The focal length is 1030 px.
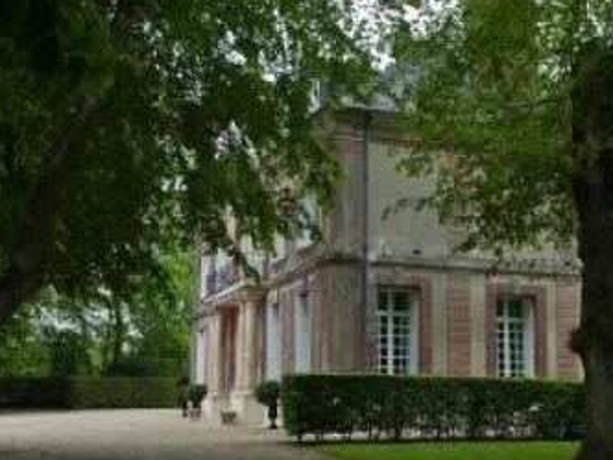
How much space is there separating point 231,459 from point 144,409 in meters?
32.7

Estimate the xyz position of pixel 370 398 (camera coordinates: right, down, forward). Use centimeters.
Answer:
(122, 321, 1950)

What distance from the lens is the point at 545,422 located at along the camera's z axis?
2092 centimetres

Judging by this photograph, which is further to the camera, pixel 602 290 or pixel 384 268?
pixel 384 268

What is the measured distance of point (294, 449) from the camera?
58.7 feet

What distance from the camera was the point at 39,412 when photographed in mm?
43613

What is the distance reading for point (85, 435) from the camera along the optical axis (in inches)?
965

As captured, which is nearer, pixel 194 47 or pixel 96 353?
pixel 194 47

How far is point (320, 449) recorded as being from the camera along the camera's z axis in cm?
1748

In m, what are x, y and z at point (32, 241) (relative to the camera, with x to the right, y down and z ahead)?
(-3.05, 0.13, 11.52)

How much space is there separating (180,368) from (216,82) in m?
43.5

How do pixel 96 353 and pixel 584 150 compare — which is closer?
pixel 584 150

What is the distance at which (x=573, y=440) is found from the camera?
20.6 meters

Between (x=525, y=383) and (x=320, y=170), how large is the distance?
8.37 metres

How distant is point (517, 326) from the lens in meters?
26.7

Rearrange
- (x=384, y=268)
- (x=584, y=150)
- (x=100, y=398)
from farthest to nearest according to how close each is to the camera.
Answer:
1. (x=100, y=398)
2. (x=384, y=268)
3. (x=584, y=150)

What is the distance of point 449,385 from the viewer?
2033 cm

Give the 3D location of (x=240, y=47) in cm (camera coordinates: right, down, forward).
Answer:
(-81, -226, 1283)

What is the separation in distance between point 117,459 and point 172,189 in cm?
450

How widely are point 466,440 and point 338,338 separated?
5.33m

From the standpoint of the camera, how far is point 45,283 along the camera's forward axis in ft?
49.4

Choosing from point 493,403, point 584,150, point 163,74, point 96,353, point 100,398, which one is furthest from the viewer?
point 96,353

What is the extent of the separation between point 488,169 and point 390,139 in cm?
1194
